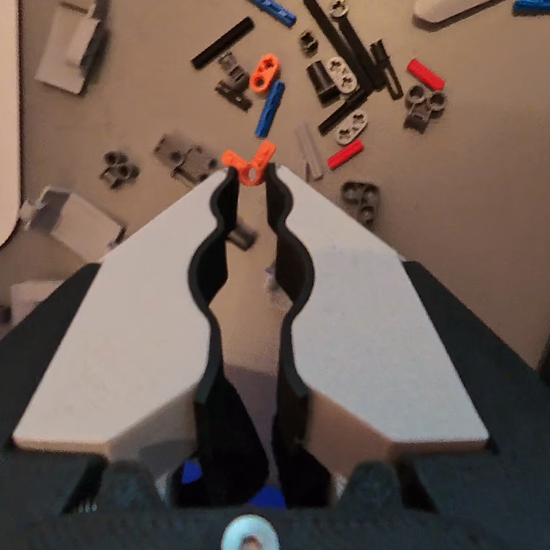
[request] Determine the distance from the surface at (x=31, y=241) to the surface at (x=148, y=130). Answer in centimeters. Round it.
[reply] 8 cm
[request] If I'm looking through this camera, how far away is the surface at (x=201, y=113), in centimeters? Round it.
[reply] 20 cm
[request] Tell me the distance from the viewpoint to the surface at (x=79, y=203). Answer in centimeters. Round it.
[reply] 22 cm
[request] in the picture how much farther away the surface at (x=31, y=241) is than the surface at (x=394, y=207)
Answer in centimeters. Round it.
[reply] 3 cm
